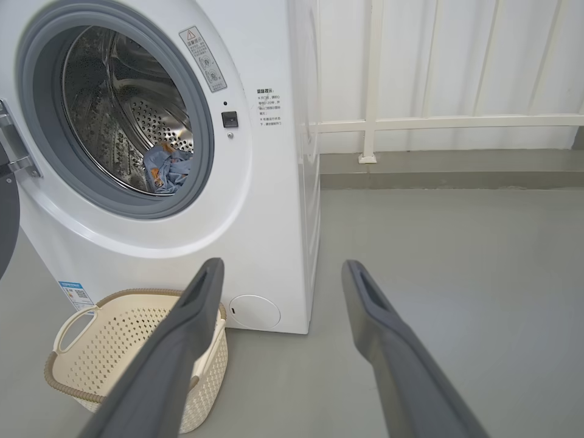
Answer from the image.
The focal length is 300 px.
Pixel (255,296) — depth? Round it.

Depth: 56cm.

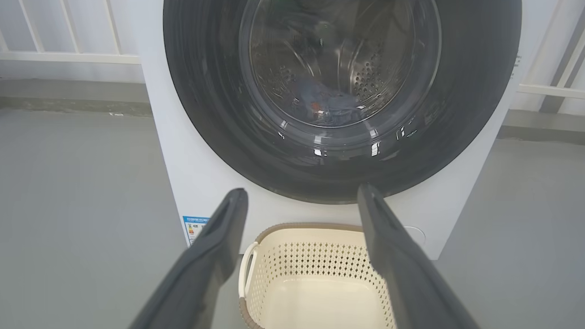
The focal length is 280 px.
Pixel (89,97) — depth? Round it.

Depth: 116cm.

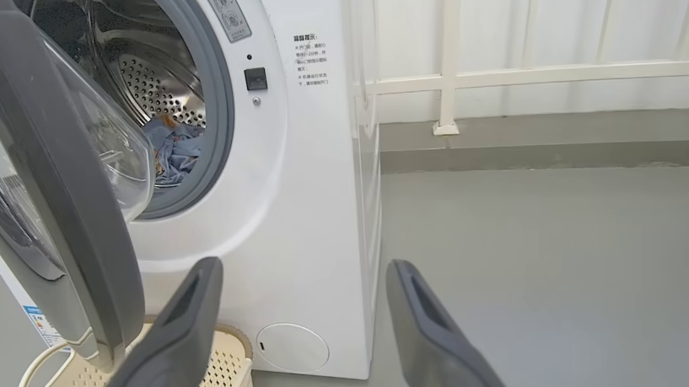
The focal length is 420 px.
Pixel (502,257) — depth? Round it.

Depth: 84cm.

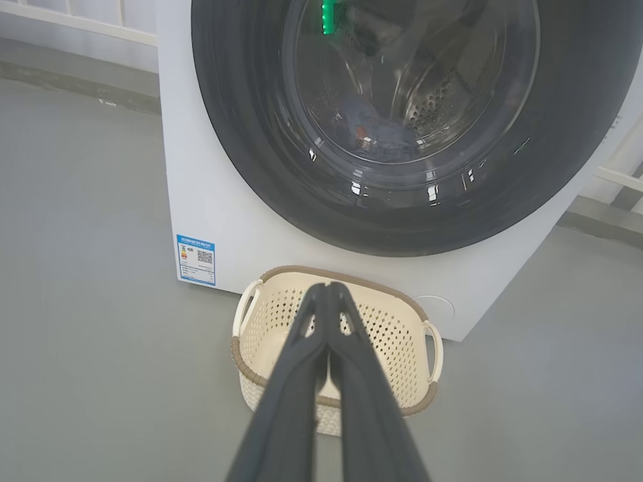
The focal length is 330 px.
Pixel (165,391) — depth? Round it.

Depth: 48cm.

